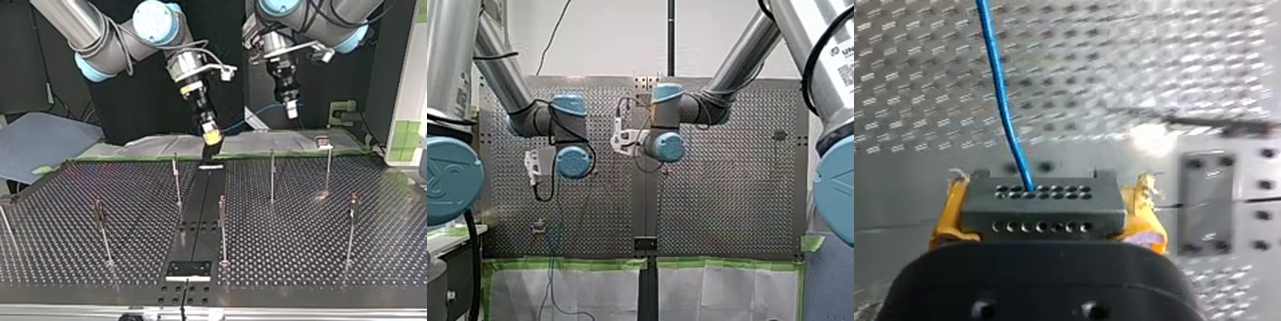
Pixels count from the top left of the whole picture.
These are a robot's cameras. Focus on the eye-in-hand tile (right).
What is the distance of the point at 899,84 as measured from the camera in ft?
1.200

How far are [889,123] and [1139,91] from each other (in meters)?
0.222

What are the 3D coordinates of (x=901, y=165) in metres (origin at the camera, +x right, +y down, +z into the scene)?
(-0.145, 0.005, 0.375)

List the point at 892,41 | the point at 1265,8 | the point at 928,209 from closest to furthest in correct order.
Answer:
the point at 892,41 → the point at 928,209 → the point at 1265,8

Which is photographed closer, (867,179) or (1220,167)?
(867,179)

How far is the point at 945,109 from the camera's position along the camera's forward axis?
37.4 cm

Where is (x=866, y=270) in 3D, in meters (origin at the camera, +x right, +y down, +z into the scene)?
(-0.180, 0.098, 0.381)

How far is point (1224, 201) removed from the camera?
0.425 metres

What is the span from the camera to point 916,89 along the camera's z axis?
36.8cm

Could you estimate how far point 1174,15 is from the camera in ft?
1.302

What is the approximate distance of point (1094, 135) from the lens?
400 mm

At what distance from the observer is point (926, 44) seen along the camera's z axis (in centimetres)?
36.5

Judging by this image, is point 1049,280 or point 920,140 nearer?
point 1049,280

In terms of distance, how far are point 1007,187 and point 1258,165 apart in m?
0.369

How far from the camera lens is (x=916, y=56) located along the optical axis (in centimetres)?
36.5

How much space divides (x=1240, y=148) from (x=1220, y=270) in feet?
0.395

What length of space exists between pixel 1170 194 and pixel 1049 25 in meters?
0.190
